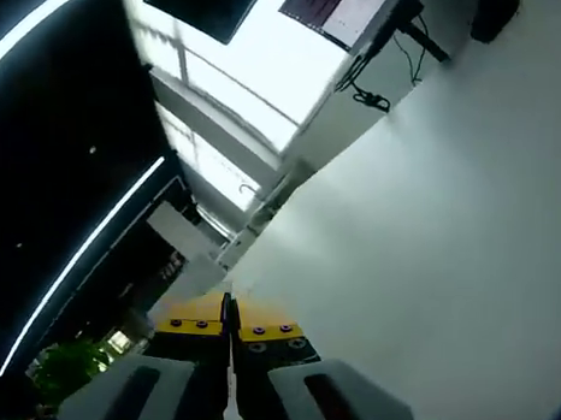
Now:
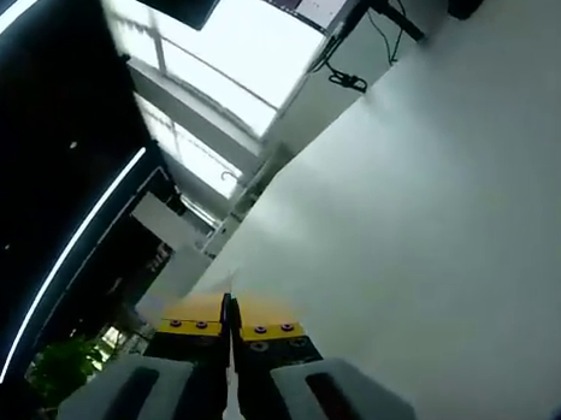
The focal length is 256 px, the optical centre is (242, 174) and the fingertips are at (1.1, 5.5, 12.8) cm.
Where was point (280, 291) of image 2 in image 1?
[300, 306]
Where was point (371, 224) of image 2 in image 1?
[392, 244]
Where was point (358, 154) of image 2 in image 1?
[381, 175]
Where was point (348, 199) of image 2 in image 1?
[370, 219]
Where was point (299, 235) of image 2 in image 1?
[317, 251]
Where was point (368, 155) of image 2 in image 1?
[392, 176]
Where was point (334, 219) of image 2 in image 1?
[353, 236]
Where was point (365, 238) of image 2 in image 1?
[385, 258]
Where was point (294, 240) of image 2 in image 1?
[312, 255]
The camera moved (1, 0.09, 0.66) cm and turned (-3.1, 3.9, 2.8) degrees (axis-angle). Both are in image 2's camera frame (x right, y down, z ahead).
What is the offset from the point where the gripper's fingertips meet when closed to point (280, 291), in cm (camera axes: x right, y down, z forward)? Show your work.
In image 1: (300, 306)
Lens distortion: too large to triangulate
Depth by eye ≈ 24.5 cm
Right of the camera ≈ 4.0 cm
Down from the camera ≈ 12.2 cm
Offset = (right, down, depth) − fingertips = (4.0, 12.2, 24.5) − (1.1, 5.5, 12.8) = (2.9, 6.7, 11.7) cm
Between the fingers? no
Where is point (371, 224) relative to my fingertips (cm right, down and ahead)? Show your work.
In image 1: (392, 244)
Lens distortion: too large to triangulate
Depth by eye ≈ 18.4 cm
Right of the camera ≈ 10.3 cm
Down from the camera ≈ 4.0 cm
Offset = (right, down, depth) − fingertips = (10.3, 4.0, 18.4) − (1.1, 5.5, 12.8) = (9.2, -1.5, 5.6) cm
Between the fingers? no
